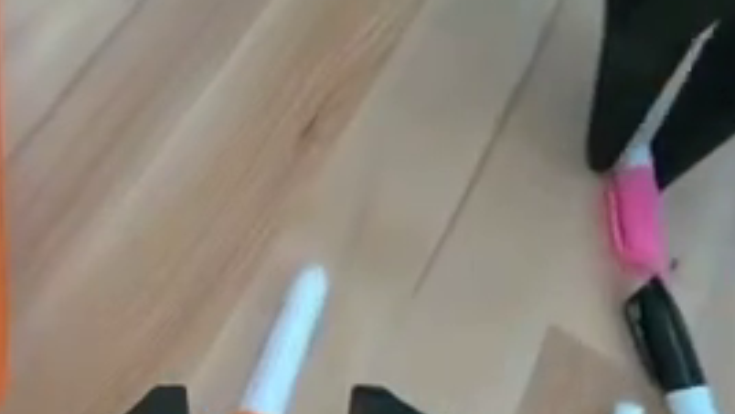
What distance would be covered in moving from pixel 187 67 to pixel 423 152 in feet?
0.27

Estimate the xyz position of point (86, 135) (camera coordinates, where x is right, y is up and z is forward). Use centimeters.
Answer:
(-8.2, 2.1, 25.1)

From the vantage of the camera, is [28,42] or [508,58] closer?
[28,42]

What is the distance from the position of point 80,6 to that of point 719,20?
193 mm

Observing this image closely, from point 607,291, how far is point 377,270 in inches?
3.27

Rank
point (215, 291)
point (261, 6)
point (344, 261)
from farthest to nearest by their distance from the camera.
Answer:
point (261, 6) > point (344, 261) > point (215, 291)

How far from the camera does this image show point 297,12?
0.31m

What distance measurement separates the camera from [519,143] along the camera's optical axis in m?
0.32

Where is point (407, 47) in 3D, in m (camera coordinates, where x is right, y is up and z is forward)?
(0.012, 0.054, 0.320)

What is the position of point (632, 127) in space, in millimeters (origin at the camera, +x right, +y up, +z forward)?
(86, 26, 324)

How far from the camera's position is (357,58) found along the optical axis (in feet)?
1.01

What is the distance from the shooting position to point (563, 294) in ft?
0.99

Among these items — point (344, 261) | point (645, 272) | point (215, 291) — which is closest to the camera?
point (215, 291)

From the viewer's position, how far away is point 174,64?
0.28m

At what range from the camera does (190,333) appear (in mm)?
239

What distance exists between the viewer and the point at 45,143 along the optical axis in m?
0.24

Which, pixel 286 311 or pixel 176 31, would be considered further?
pixel 176 31

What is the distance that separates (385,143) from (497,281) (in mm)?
56

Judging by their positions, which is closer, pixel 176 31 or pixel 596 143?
pixel 176 31

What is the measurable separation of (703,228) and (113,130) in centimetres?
21.2

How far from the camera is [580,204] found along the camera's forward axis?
322 millimetres

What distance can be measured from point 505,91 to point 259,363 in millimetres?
143

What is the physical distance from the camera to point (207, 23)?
11.30 inches
